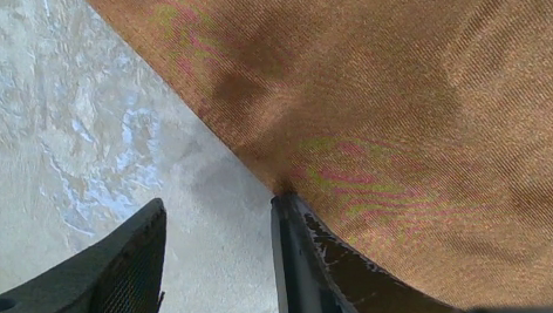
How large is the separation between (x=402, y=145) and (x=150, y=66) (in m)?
0.07

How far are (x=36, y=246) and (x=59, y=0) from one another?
0.346ft

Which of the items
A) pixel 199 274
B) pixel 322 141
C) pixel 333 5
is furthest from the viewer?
pixel 199 274

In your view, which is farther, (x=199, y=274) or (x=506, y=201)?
(x=199, y=274)

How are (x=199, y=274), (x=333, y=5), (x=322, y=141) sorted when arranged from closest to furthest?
(x=333, y=5), (x=322, y=141), (x=199, y=274)

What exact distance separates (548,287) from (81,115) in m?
0.15

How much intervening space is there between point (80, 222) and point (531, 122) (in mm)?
150

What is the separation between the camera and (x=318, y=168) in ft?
0.47

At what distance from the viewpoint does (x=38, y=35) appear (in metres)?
0.14

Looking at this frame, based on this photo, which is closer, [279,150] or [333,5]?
[333,5]

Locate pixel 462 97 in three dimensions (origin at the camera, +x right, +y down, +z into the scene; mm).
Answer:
(45, -14, 123)

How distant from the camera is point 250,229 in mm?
163

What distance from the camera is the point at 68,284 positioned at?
0.09m

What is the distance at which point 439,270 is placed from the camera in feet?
0.50

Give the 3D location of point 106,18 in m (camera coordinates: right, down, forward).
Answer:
(-0.047, -0.038, 0.135)

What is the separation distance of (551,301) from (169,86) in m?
0.12

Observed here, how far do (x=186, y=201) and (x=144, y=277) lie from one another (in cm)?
5.4

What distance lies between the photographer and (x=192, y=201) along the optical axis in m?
0.16

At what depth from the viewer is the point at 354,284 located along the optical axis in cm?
8.6

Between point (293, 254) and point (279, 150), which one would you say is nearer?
point (293, 254)

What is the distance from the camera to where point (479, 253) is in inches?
5.81

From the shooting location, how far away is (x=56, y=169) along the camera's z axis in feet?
0.56

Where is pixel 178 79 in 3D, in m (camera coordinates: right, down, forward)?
(-0.028, -0.022, 0.140)
